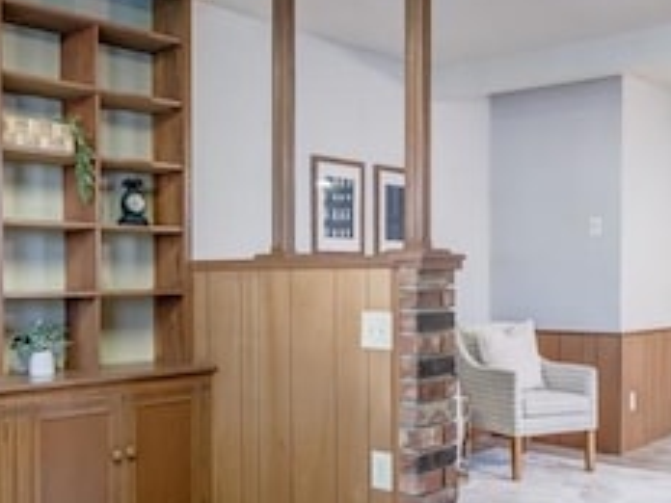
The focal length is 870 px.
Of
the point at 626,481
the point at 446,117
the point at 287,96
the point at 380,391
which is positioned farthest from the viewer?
the point at 446,117

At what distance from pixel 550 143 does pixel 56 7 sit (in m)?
3.84

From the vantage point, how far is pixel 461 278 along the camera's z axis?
652 cm

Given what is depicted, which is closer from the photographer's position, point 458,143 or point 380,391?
point 380,391

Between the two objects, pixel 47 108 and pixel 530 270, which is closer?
pixel 47 108

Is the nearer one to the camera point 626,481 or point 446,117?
point 626,481

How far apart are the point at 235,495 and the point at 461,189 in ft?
11.1

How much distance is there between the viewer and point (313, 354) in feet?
11.8

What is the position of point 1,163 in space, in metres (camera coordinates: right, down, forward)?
(-1.33, -0.35, 3.42)

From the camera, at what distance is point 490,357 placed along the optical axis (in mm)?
5383

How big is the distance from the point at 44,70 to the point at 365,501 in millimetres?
2308

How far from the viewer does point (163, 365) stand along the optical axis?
3925 mm

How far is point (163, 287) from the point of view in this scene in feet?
13.4

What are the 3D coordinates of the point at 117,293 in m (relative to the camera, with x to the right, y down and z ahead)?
(-0.97, 0.19, 3.80)

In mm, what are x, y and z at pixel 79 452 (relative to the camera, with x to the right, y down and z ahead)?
(-1036, 812, 3422)

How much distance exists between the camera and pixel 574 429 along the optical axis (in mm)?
5193

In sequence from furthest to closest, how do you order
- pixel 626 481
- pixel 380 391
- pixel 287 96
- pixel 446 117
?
pixel 446 117 > pixel 626 481 > pixel 287 96 > pixel 380 391

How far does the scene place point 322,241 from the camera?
5.36 meters

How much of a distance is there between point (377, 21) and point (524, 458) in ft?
9.54

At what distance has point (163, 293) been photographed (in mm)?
4046

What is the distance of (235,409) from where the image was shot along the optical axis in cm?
390

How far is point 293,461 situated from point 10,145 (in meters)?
1.74

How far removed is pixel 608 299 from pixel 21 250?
400 cm
